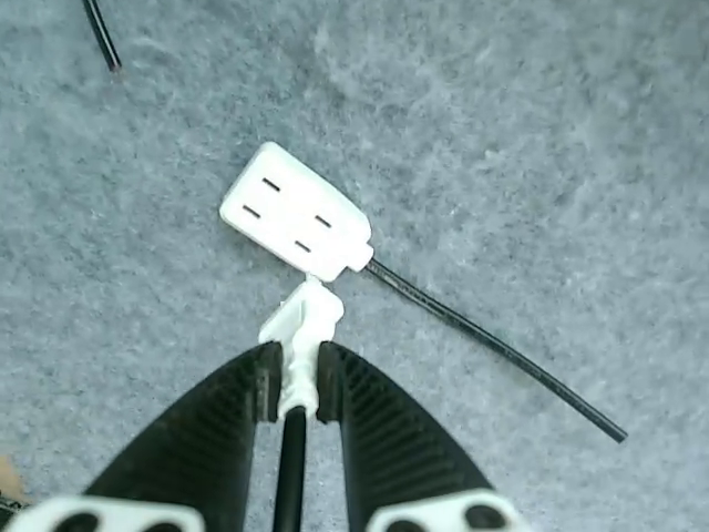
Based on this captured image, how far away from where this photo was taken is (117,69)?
0.617 feet

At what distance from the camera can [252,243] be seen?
0.687 feet

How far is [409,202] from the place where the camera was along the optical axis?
0.663 feet

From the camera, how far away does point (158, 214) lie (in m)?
0.207

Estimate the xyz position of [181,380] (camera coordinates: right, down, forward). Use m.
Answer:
(-0.078, 0.056, 0.236)

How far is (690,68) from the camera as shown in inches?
7.23

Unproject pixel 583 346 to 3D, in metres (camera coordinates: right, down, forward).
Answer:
(0.105, 0.038, 0.224)

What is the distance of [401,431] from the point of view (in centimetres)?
9.6

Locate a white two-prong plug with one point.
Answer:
(301, 321)

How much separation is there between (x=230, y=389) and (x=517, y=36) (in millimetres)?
157

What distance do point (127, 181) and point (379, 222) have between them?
102 millimetres

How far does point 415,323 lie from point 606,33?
0.431ft

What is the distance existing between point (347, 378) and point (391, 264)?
0.326ft

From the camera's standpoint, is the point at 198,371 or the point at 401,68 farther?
the point at 198,371

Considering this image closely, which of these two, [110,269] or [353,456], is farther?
[110,269]

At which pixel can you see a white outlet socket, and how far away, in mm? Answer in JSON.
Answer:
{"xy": [294, 212], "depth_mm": 181}

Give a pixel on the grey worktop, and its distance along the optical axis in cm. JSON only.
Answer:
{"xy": [554, 133], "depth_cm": 19.2}

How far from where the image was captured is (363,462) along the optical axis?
3.57 inches

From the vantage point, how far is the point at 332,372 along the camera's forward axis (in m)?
0.120
